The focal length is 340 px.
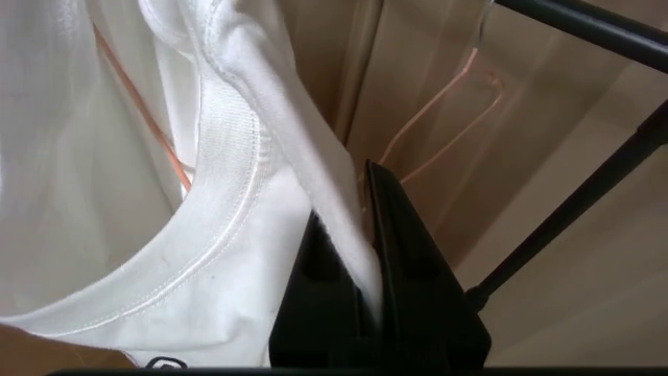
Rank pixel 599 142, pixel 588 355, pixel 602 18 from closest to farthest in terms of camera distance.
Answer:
pixel 602 18 < pixel 599 142 < pixel 588 355

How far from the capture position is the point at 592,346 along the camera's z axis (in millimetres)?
739

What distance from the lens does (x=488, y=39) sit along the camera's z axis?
0.566 meters

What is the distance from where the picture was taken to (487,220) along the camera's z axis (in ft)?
2.511

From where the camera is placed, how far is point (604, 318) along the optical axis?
0.683 meters

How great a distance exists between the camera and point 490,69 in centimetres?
59.4

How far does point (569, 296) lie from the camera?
2.344 ft

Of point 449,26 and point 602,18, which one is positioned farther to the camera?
point 449,26

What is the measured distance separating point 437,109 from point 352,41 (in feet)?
0.812

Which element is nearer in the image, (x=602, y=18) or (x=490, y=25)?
(x=602, y=18)

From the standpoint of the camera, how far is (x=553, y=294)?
0.743 m

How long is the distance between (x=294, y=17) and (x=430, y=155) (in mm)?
466

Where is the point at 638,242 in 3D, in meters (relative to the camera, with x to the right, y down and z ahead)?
(0.532, 0.090, 0.569)

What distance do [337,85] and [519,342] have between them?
84.2 centimetres

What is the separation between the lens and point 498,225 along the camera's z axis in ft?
2.451

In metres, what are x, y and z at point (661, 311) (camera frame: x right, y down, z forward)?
(0.607, 0.222, 0.604)

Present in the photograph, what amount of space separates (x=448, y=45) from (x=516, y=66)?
0.127m

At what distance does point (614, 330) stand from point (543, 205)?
313 mm

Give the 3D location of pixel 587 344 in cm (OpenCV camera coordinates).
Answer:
(57.8, 34.7, 74.4)

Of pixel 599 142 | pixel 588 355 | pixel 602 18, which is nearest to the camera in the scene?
pixel 602 18

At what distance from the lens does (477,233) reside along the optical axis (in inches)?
31.62

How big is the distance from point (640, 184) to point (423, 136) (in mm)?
393
